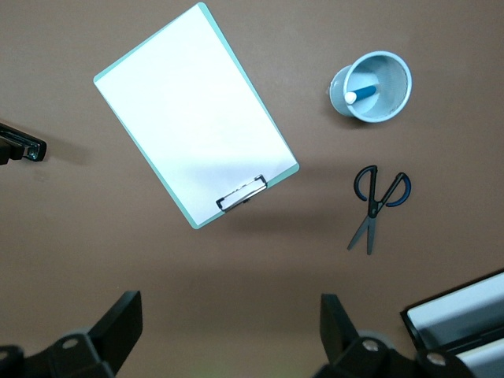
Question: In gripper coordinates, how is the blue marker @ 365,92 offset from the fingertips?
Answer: 173 millimetres right, 167 millimetres up, 290 millimetres forward

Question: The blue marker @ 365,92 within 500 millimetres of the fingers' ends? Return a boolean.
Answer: true

